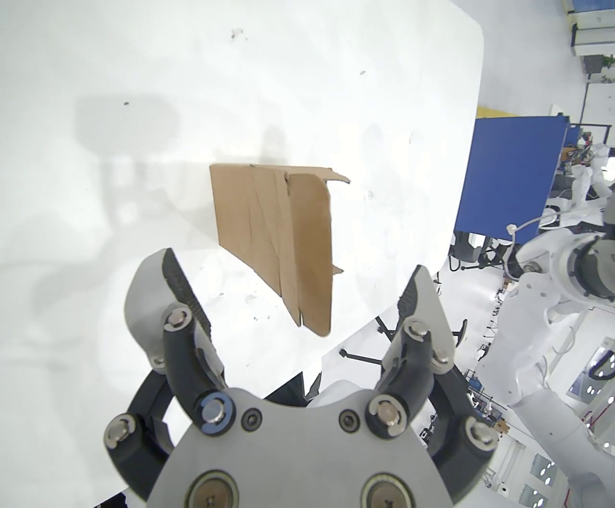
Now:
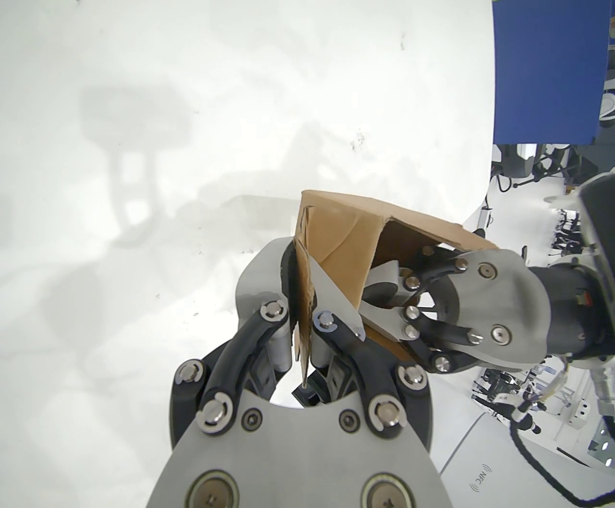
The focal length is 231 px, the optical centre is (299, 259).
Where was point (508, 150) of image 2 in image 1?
[461, 236]
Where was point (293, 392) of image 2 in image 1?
[267, 397]
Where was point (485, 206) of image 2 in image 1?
[436, 279]
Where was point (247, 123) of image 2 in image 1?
[305, 160]
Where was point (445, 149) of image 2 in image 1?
[421, 220]
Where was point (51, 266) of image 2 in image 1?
[135, 216]
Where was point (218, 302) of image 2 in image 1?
[240, 290]
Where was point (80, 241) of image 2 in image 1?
[166, 204]
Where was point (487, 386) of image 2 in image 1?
hidden
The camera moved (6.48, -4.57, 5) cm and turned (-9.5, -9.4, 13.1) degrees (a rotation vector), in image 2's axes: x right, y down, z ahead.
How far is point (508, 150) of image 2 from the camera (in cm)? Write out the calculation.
In image 1: (461, 236)
Lens distortion: too large to triangulate
Depth ≈ 179.9 cm
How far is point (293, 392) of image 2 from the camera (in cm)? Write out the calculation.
In image 1: (267, 397)
Lens distortion: small
Corrected for the turn = (267, 397) rotated by (9.5, 9.4, -13.1) degrees = (331, 349)
Disparity in y = 349 - 392 = -43 px
Pixels from centre = 349 - 259 = 90 px
Depth = (focal length * move down - pixels from centre * move ahead) / disparity = (231 * (-4.57) - 90 * 5) / (-43) = (-1055.67 - 450) / (-43) = -1505.67 / (-43) = 35.0 cm
